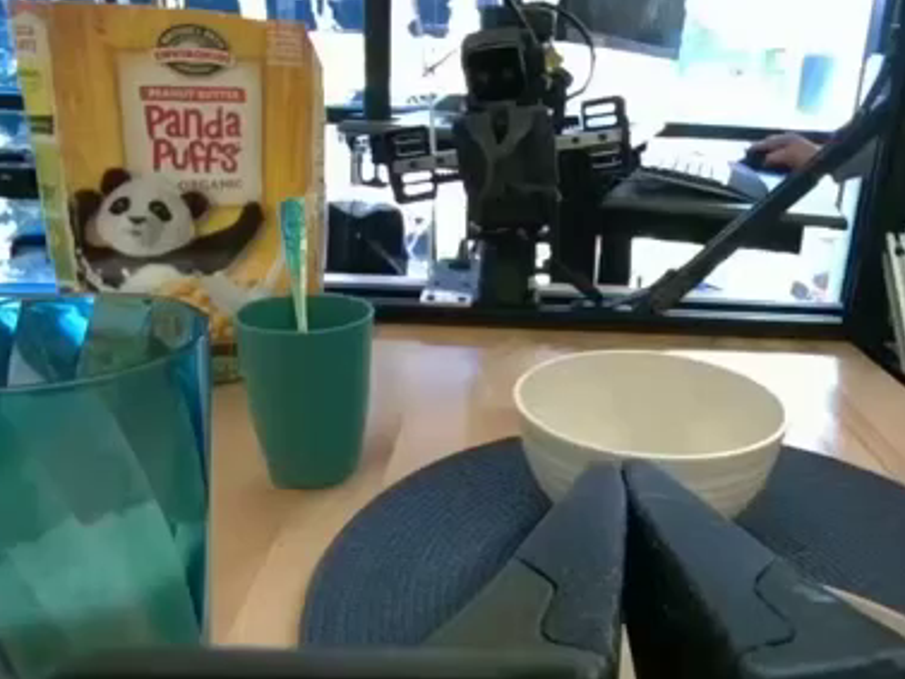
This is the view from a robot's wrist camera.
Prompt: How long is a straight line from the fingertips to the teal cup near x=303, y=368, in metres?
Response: Around 0.343m to the teal cup near x=303, y=368.

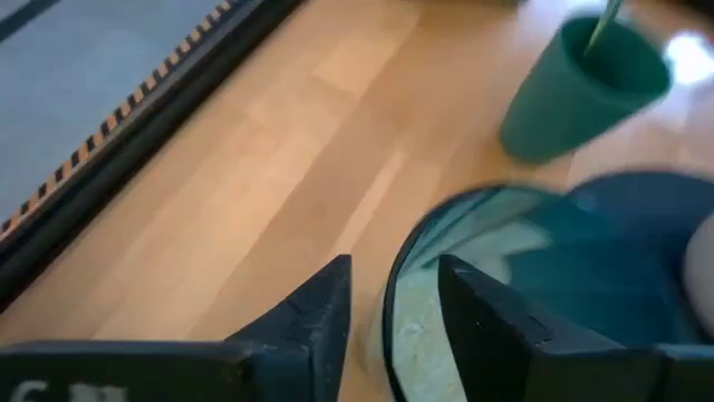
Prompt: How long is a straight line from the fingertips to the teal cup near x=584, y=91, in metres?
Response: Around 0.190m to the teal cup near x=584, y=91.

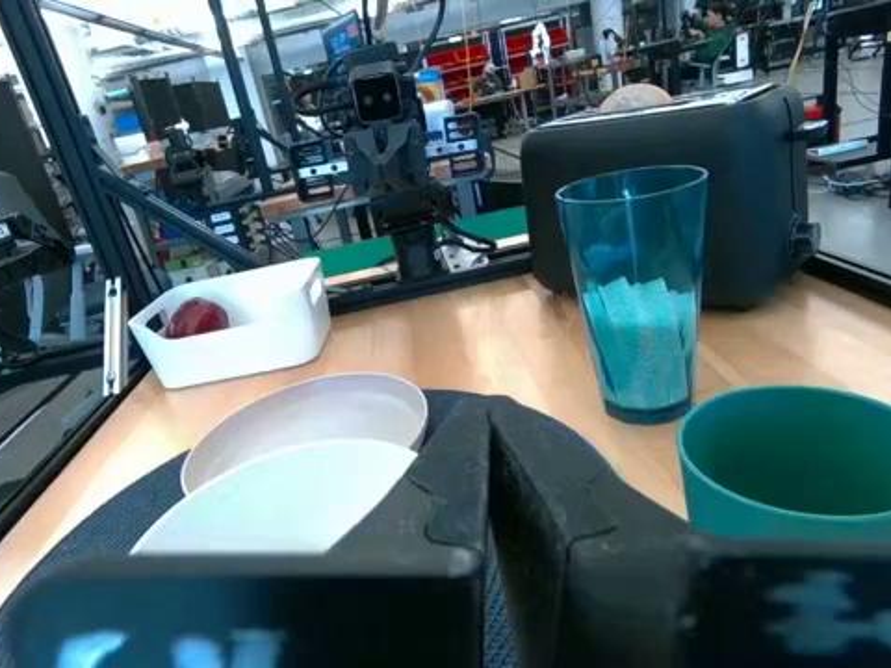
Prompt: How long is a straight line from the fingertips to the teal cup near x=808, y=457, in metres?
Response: Around 0.195m to the teal cup near x=808, y=457.

